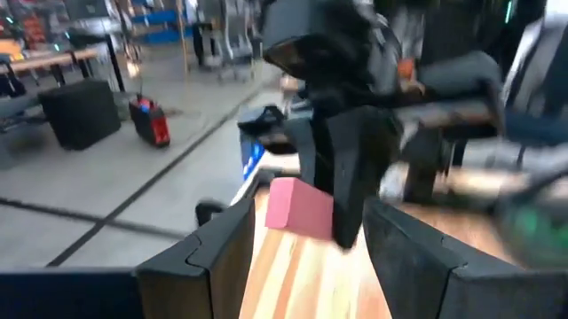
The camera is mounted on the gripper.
What depth would a depth sensor at the camera report for the surface at (313,268) in inches?

19.3 inches.

How far away from the viewer does the surface at (206,264) sit in inches?

2.3 inches.

Which would the camera see as farther away: the surface at (457,136) or the surface at (18,145)?

The surface at (18,145).

Is the gap between the camera and the surface at (97,95) smaller than 270 inches?

Yes.

Estimate the camera's range to the surface at (455,196). Answer in inches.

24.5 inches.

What's the depth of the surface at (213,38) in this frame in inches?

203.3 inches.

